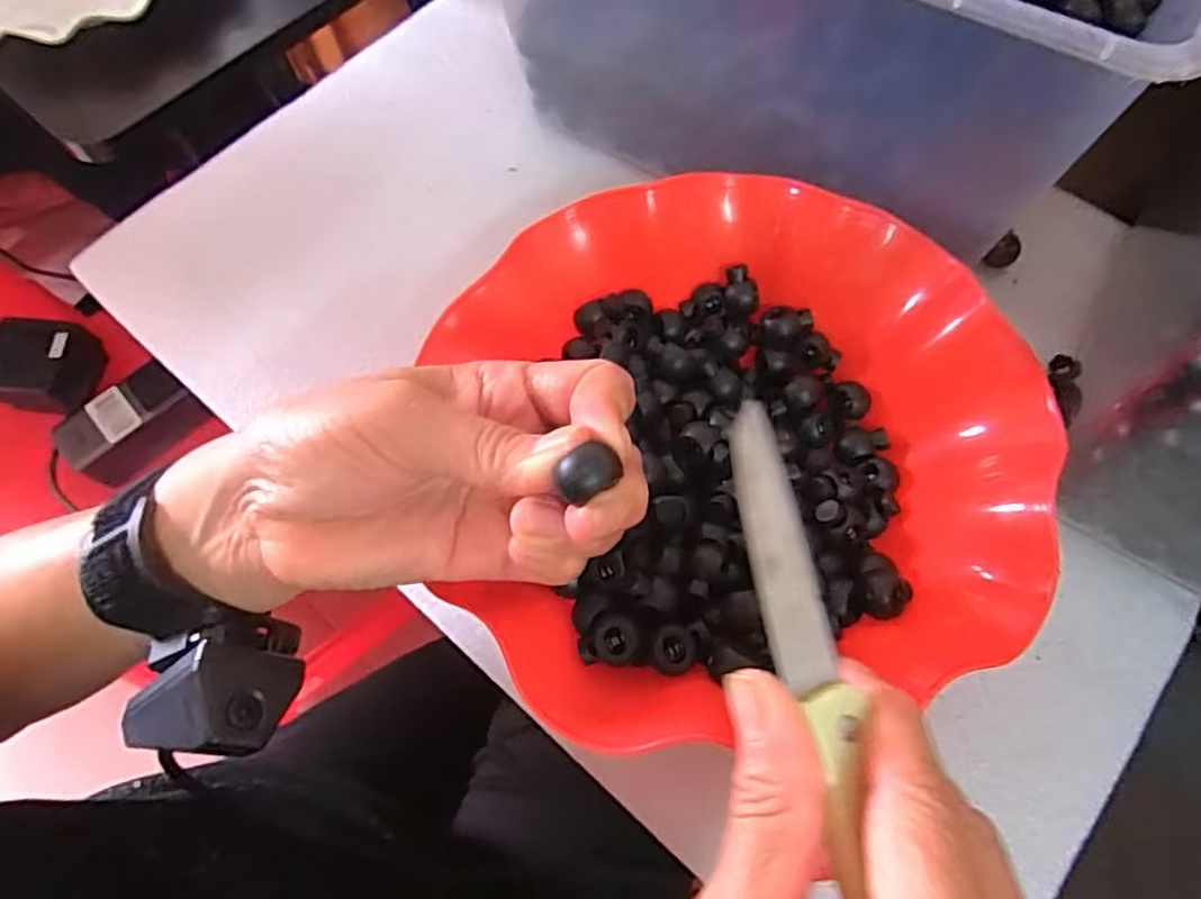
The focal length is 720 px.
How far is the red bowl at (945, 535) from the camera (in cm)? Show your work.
Edge pixels: (432, 587), (1056, 583)
Actual size ≈ 24.5 cm
Size in pixels = √((1056 − 432)² + (587 − 583)²) = 624 px
Distance from the camera = focal length × actual size / size in pixels = 720 × 24.5 / 624 = 28.3 cm
